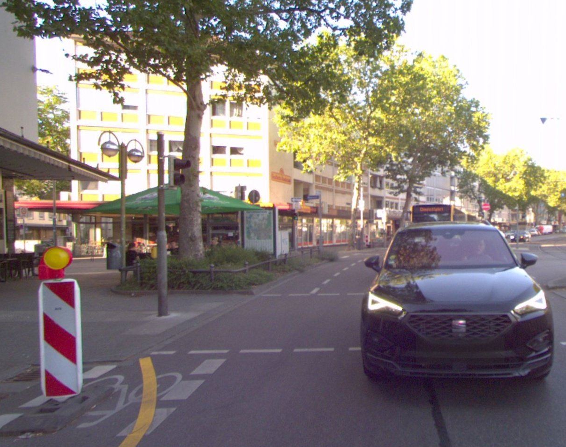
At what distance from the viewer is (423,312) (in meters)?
3.56

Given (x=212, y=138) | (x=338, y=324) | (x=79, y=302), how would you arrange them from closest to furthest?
1. (x=338, y=324)
2. (x=79, y=302)
3. (x=212, y=138)

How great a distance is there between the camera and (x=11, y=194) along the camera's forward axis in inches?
747

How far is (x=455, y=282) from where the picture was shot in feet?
14.3

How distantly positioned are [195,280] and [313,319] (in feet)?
13.8

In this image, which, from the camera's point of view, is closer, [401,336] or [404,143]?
[401,336]

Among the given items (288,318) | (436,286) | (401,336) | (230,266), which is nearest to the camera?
(401,336)

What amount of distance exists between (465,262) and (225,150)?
3081 centimetres

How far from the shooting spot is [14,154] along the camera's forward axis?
11.7 metres

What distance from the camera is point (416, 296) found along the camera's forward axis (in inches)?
157

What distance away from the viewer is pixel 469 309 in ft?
11.2

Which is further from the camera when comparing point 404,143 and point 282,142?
point 282,142

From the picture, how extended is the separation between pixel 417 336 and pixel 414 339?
0.03 meters

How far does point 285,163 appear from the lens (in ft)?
120

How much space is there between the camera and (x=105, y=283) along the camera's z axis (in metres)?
15.3

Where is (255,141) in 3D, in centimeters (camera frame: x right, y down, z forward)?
(-162, -615, 3391)

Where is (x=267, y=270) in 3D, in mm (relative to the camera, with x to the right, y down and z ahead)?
(-347, 1506, 14057)

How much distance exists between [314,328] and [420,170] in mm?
39946

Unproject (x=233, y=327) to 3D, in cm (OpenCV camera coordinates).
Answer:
(-78, 185, 796)

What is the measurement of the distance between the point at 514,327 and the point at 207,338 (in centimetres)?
530

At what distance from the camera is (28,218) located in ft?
96.5

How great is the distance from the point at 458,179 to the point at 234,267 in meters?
69.4

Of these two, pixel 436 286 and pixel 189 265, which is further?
pixel 189 265
